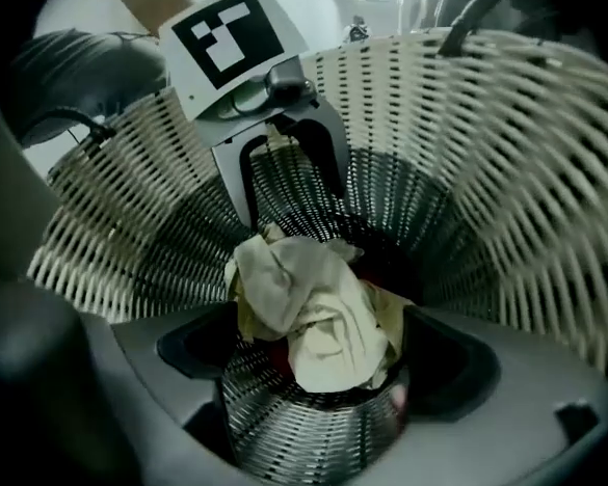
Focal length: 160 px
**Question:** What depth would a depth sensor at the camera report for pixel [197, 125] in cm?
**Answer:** 9.3

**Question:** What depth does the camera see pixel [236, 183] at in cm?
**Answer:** 13.1

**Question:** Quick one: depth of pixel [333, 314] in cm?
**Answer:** 18.9

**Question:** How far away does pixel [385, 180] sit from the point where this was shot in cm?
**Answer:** 19.4

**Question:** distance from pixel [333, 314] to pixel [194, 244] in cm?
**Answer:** 23.1

